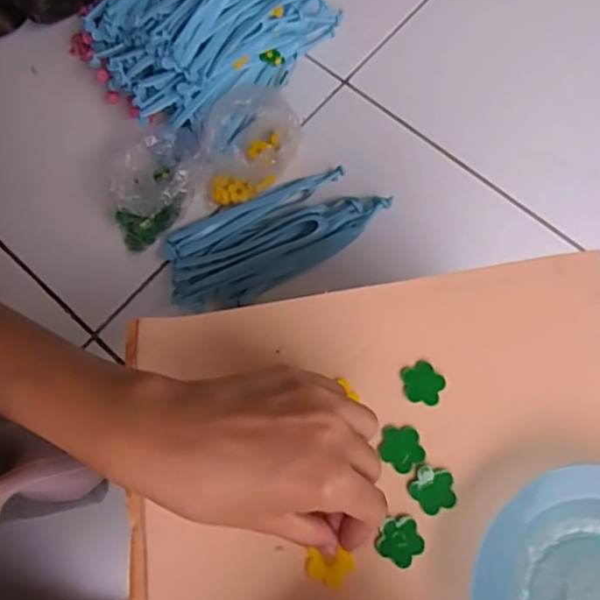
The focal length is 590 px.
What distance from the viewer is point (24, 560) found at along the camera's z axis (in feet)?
1.724

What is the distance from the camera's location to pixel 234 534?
32.0cm

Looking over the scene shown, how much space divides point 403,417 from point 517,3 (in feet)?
1.964

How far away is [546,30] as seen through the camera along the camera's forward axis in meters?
0.686

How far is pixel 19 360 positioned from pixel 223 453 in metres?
0.109

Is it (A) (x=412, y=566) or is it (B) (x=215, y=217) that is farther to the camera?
(B) (x=215, y=217)

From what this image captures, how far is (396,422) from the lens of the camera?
1.100ft

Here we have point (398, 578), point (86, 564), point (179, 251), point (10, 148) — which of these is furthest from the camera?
point (10, 148)

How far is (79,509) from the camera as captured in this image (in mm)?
543

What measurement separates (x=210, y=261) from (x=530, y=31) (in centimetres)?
47.8

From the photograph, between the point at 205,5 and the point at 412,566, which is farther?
the point at 205,5

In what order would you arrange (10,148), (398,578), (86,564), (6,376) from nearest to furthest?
1. (6,376)
2. (398,578)
3. (86,564)
4. (10,148)

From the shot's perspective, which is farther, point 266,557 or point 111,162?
point 111,162

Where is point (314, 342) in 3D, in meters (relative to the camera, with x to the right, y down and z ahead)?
(0.008, 0.023, 0.343)

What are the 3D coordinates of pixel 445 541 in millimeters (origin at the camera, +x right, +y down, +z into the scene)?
(74, 121, 319)

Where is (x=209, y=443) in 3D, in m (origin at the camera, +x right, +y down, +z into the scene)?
(-0.038, 0.058, 0.251)

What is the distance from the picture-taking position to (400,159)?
0.650 m

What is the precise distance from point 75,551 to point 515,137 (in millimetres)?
623

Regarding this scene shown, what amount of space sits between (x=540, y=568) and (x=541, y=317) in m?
0.128

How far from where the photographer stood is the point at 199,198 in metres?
0.616

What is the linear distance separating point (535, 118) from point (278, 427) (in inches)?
22.58

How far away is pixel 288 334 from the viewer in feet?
1.129

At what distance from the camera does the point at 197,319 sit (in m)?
0.346
